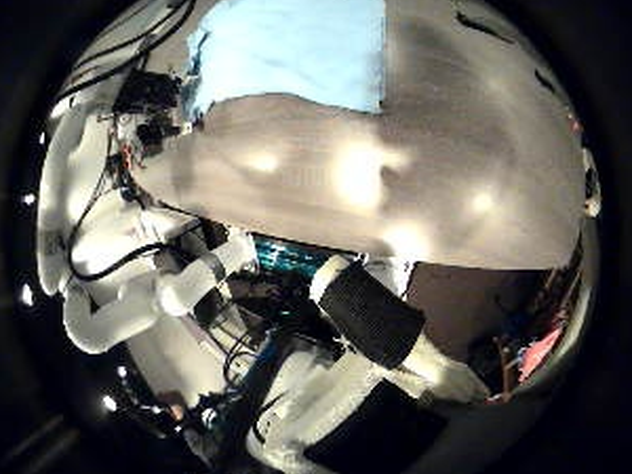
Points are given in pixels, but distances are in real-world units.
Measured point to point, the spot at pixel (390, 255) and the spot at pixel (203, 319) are 72 inches apart.
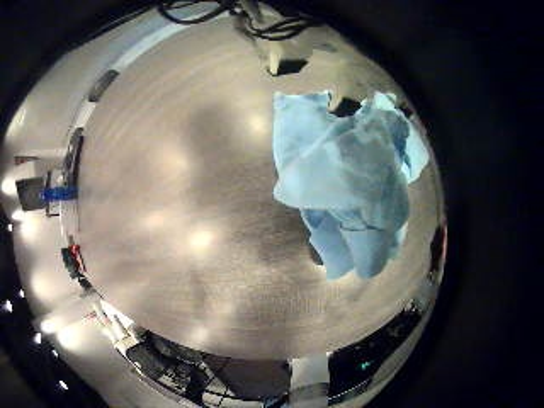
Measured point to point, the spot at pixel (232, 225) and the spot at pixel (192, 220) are 2 inches apart.
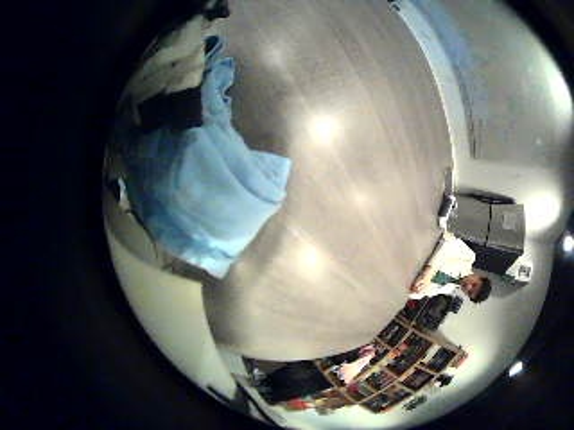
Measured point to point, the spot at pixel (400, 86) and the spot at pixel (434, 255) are 30 inches apart.
